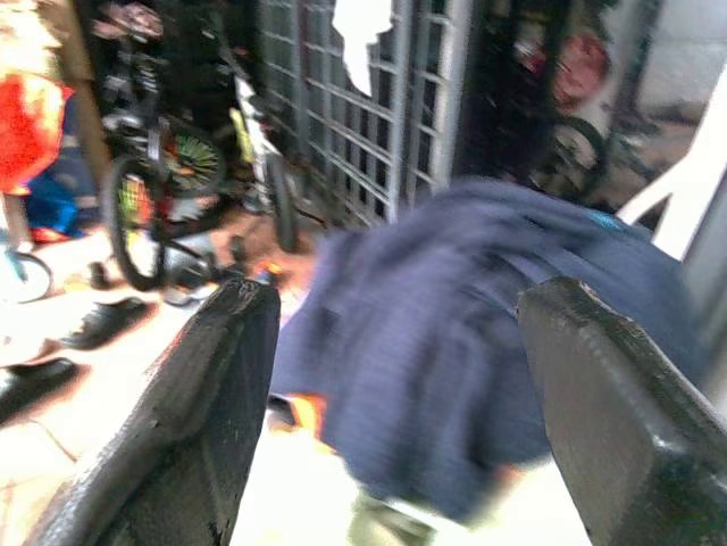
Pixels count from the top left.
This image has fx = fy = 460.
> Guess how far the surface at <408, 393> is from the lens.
I'd estimate 23.9 centimeters.
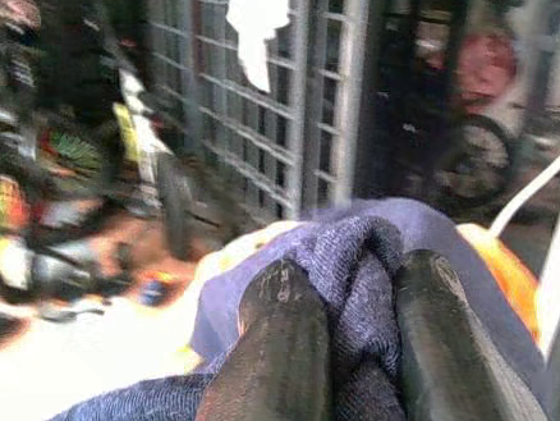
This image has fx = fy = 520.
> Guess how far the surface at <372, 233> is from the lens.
I'd estimate 8.5 centimeters.
